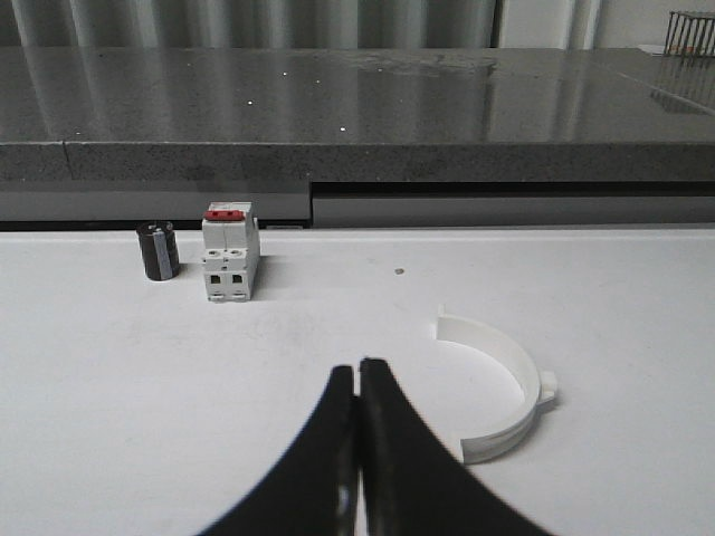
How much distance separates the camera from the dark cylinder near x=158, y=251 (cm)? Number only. 48
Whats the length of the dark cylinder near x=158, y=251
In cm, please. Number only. 5
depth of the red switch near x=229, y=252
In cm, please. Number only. 44
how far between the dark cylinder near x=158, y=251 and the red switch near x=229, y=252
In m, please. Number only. 0.08
